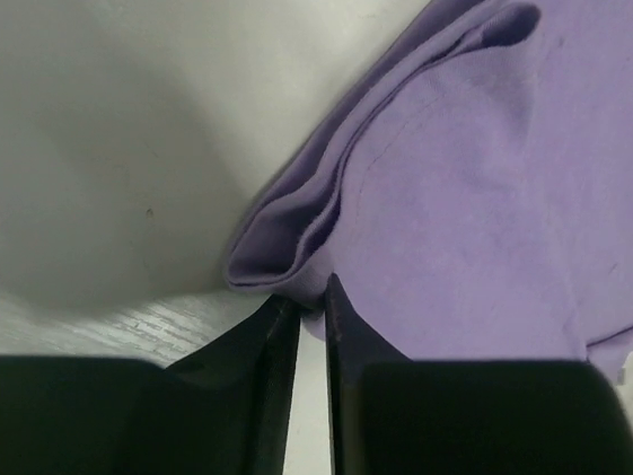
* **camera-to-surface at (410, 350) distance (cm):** 21
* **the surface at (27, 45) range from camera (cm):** 8
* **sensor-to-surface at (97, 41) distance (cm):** 9
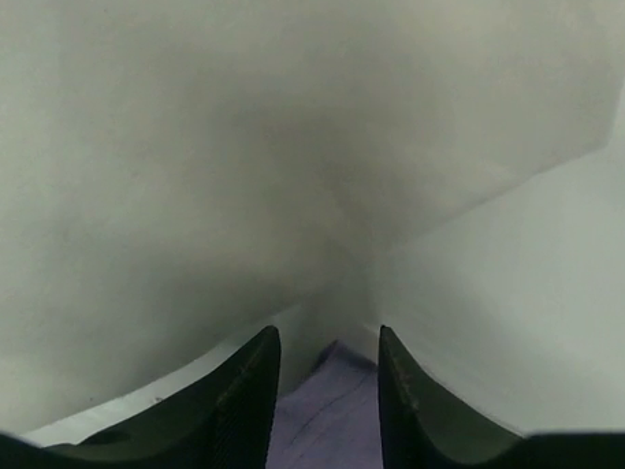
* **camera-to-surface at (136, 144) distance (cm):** 12
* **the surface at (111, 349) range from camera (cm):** 14
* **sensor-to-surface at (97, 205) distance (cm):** 12
